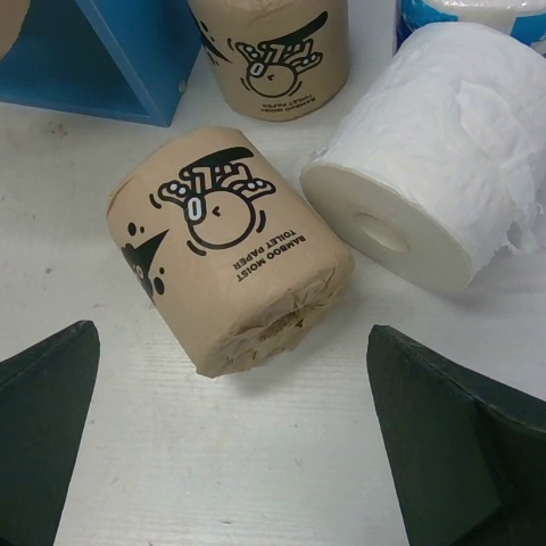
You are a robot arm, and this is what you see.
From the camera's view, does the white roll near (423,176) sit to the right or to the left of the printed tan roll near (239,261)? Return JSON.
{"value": "right"}

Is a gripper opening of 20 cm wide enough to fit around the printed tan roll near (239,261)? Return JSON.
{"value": true}

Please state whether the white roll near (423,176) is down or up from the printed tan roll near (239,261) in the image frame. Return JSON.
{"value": "up"}

